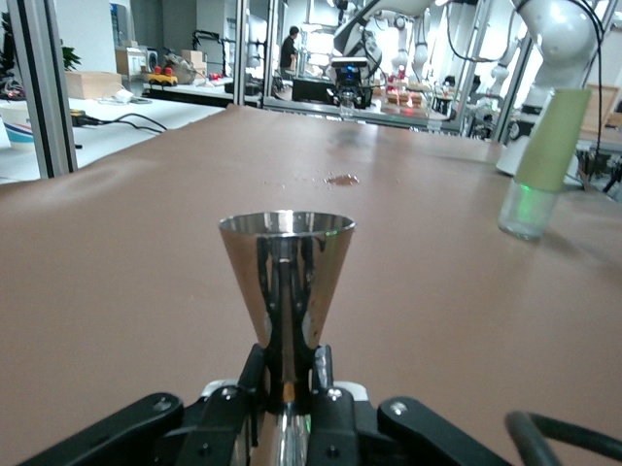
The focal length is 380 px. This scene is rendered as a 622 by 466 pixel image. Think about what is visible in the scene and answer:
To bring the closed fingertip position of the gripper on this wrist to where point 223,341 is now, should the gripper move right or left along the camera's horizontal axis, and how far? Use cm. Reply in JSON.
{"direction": "left", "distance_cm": 6.6}

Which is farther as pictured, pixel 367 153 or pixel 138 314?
pixel 367 153

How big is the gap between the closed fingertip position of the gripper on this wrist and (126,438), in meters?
0.08

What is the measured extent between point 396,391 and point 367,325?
80mm

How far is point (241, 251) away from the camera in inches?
4.42

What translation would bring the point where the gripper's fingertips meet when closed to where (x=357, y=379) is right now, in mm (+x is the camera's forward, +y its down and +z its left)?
(132, 50, -44)

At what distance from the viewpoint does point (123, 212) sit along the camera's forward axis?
0.53 m

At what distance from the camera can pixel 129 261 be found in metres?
0.41

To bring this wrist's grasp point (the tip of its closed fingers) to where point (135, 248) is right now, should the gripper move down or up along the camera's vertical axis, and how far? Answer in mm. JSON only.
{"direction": "up", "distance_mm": 49}

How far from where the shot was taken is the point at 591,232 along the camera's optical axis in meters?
0.69

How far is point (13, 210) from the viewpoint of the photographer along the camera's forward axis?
492mm

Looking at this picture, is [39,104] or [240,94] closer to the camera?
[39,104]

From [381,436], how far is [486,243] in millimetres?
540

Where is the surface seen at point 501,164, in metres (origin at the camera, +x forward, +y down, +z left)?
(1.071, -0.208, -0.538)

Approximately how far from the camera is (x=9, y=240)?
42.3cm

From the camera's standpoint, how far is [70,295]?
0.35 meters

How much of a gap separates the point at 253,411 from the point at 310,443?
40 millimetres

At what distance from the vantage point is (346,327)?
0.35 metres

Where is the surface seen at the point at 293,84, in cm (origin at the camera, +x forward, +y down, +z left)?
(221.2, -89.7, 11.8)

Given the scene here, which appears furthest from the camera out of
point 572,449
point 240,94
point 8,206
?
point 240,94

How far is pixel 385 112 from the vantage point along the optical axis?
92.27 inches

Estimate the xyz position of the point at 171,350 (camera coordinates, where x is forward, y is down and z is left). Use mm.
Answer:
(299, 91, 114)

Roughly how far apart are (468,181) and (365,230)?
1.625 ft

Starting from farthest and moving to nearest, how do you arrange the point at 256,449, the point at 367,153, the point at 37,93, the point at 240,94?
the point at 240,94 → the point at 367,153 → the point at 37,93 → the point at 256,449

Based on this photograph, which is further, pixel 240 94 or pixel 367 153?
pixel 240 94

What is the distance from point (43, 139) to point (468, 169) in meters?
0.99

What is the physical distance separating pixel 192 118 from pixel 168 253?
3.348 feet
